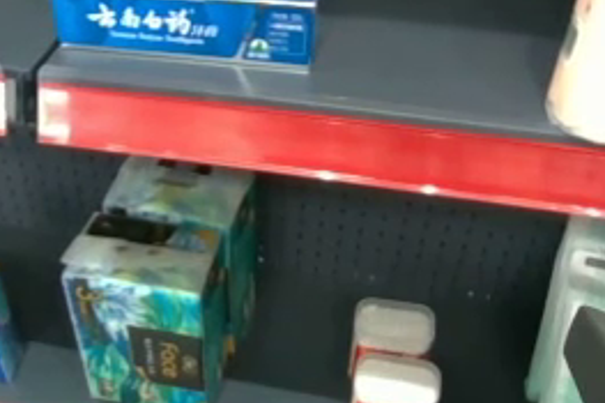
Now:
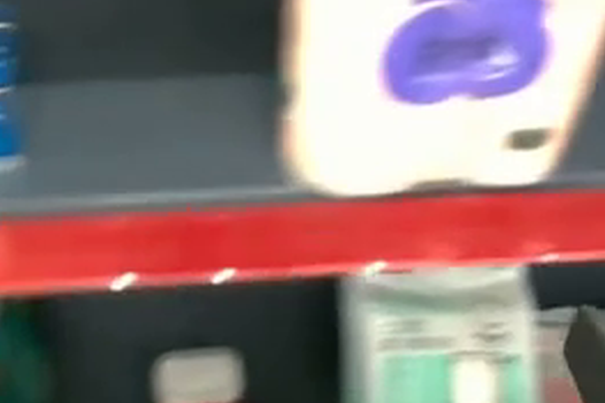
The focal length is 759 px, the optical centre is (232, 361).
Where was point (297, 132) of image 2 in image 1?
[568, 77]
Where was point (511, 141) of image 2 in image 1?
out of view
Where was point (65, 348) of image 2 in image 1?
[272, 280]
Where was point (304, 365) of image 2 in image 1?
[491, 344]
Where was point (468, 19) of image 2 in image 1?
out of view
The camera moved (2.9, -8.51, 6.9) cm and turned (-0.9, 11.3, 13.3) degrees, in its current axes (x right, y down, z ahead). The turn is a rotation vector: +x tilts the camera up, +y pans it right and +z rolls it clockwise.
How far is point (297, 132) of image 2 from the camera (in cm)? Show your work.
In image 1: (568, 77)
Lens distortion: small
With the camera's turn undone = (568, 77) rotated by (0.9, -11.3, -13.3) degrees = (334, 30)
Parallax in y = 30 - 132 = -102 px
Pixels from centre = 30 - 361 = -331 px
Depth = (focal length × move down - pixels from centre × move ahead) / parallax = (759 × (-8.51) - (-331) × 6.9) / (-102) = (-6459.09 - (-2283.9)) / (-102) = -4175.19 / (-102) = 40.9 cm
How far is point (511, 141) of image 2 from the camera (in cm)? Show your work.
In image 1: out of view, so can't triangulate
Depth by eye ≈ 40.6 cm
